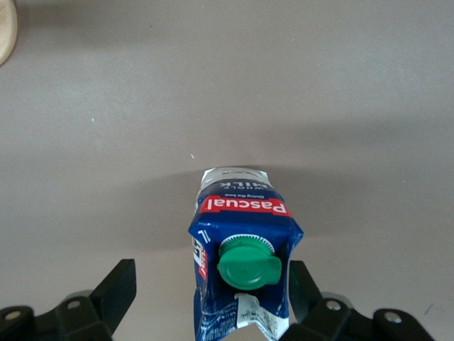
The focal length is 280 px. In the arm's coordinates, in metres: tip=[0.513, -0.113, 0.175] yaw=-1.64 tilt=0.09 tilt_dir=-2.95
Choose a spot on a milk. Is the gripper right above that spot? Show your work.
Milk: pixel (241, 263)
Where the gripper would land: (212, 277)
Error right in the image ≈ 0.017 m
Error up in the image ≈ 0.014 m
Image right, in the arm's axes = (cos(yaw), sin(yaw)) = (cos(-1.64), sin(-1.64)) = (-0.069, -0.998)
Image up, in the arm's axes = (-sin(yaw), cos(yaw)) = (0.998, -0.069)
Move = error right · image right + error up · image up = 0.017 · (-0.069, -0.998) + 0.014 · (0.998, -0.069) = (0.013, -0.018) m
New position = tip + move = (0.513, -0.113) + (0.013, -0.018) = (0.526, -0.131) m
Distance to move = √(0.013² + (-0.018)²) = 0.022 m
Lined up (within 0.02 m)? 0.022 ≥ 0.02, so no
